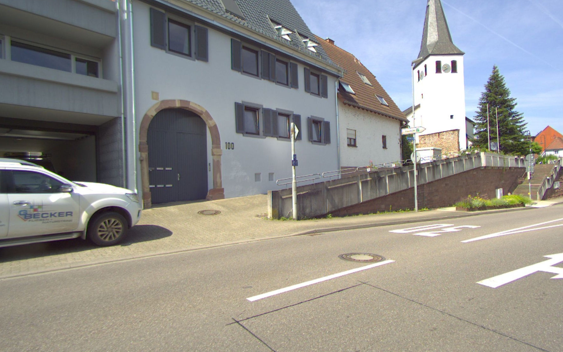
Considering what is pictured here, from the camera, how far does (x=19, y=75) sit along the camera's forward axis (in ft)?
29.8

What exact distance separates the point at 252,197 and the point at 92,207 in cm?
784

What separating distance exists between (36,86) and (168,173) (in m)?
4.94

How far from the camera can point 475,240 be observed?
759 centimetres

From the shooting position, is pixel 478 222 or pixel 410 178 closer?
pixel 478 222

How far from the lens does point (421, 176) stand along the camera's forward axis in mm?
19291

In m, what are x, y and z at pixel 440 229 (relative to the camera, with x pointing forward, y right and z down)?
(9.61, 4.93, 1.61)

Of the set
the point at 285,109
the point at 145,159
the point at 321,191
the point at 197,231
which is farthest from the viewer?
the point at 285,109

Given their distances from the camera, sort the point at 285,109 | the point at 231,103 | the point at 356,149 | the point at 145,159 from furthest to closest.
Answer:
the point at 356,149 → the point at 285,109 → the point at 231,103 → the point at 145,159

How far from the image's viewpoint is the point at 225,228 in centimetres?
910

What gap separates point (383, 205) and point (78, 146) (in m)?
15.0

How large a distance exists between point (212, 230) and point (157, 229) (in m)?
1.48

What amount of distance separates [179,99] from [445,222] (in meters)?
11.2

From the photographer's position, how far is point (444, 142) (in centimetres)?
4092

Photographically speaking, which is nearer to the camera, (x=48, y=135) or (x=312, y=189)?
(x=312, y=189)

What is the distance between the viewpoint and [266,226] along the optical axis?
30.8 ft

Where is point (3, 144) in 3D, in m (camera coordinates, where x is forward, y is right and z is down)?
(16.84, -14.54, -1.60)

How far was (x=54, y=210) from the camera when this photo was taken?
6379 mm

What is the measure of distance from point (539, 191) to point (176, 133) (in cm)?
3907

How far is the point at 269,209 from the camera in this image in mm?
10672

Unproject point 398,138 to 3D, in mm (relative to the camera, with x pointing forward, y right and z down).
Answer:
(27739, 10476, -3261)

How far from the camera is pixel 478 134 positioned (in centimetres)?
5097

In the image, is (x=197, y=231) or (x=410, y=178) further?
(x=410, y=178)
